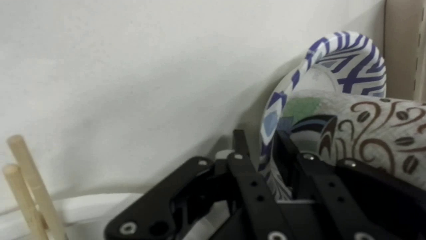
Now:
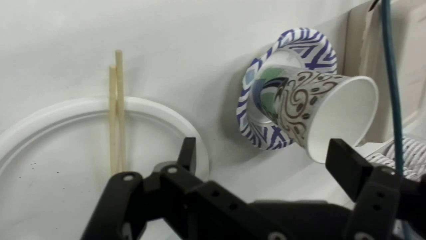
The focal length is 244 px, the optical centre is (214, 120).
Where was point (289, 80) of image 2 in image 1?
[340, 120]
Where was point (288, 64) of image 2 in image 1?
[317, 87]
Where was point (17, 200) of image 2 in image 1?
out of view
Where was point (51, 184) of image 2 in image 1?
out of view
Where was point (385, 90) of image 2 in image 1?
out of view
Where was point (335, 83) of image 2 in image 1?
out of view
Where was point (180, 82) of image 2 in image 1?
[161, 147]
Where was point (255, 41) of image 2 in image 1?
[267, 62]
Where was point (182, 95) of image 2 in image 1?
[168, 165]
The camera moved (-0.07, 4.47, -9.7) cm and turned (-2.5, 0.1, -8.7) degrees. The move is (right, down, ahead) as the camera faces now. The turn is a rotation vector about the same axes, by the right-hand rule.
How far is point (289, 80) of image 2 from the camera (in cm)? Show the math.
Match in image 1: (340, 120)
Lens distortion: small
With the camera's turn undone = (340, 120) rotated by (2.5, -0.1, 8.7) degrees = (339, 128)
Parallax in x = 339 − 289 = 50 px
Pixels from centre = 339 − 214 = 125 px
Depth = (focal length × move right − pixels from centre × move ahead) ÷ parallax = (244 × (-0.07) − 125 × (-9.7)) ÷ 50 = (-17.08 − (-1212.5)) ÷ 50 = 1195.42 ÷ 50 = 23.9 cm
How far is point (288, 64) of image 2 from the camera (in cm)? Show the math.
Match in image 1: (317, 87)
Lens distortion: small
With the camera's turn undone = (317, 87) rotated by (2.5, -0.1, 8.7) degrees = (322, 92)
Parallax in x = 322 − 288 = 34 px
Pixels from centre = 322 − 214 = 108 px
Depth = (focal length × move right − pixels from centre × move ahead) ÷ parallax = (244 × (-0.07) − 108 × (-9.7)) ÷ 34 = (-17.08 − (-1047.6)) ÷ 34 = 1030.52 ÷ 34 = 30.3 cm
